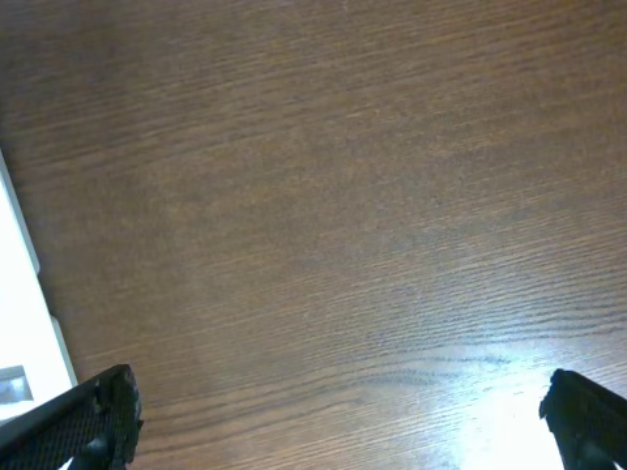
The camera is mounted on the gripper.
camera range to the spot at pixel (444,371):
25.8 cm
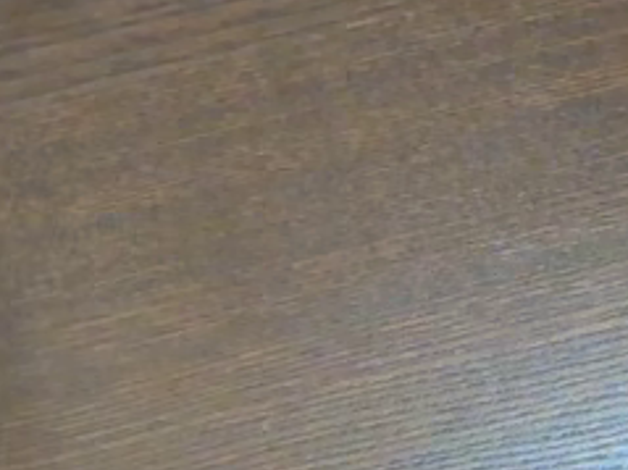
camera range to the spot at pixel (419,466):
25.6 cm
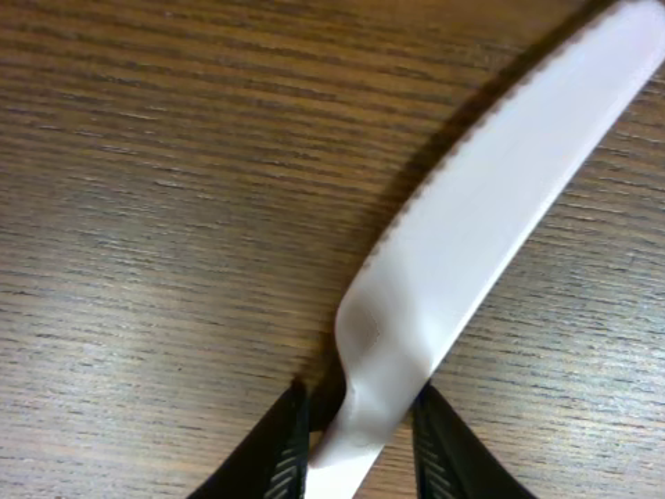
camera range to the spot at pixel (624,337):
8.5 cm
